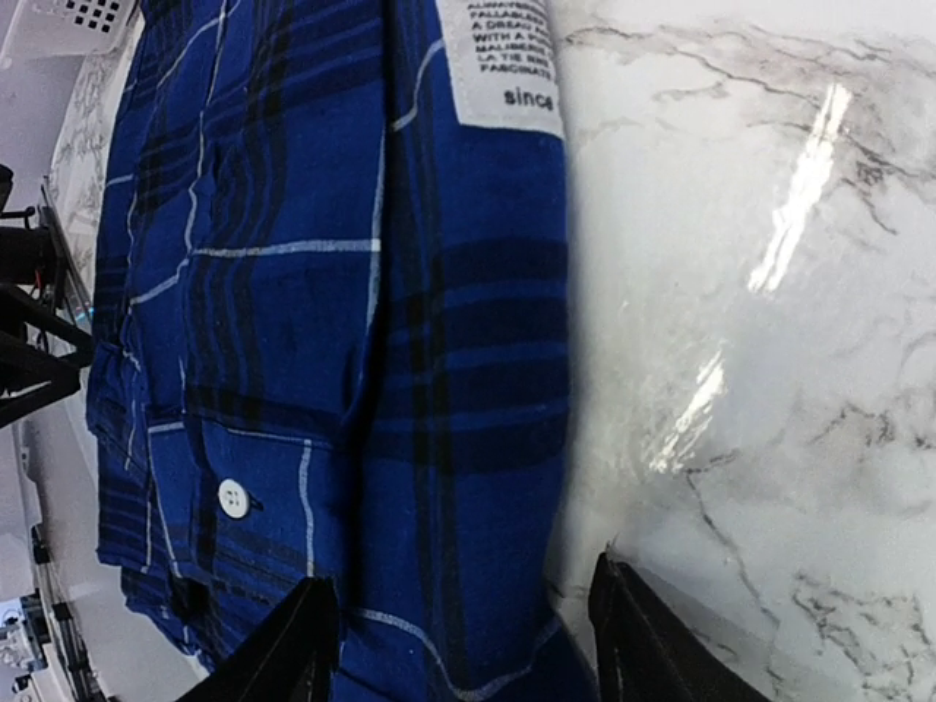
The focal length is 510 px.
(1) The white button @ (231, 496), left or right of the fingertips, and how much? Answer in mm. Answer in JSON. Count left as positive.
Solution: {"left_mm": 70}
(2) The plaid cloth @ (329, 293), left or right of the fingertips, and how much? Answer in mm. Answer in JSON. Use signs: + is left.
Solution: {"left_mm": 32}
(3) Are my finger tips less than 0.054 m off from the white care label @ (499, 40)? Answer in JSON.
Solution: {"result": false}
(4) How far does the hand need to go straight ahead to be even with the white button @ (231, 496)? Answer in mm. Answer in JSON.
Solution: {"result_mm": 45}
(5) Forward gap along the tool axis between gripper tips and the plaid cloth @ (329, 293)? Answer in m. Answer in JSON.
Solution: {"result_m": 0.052}
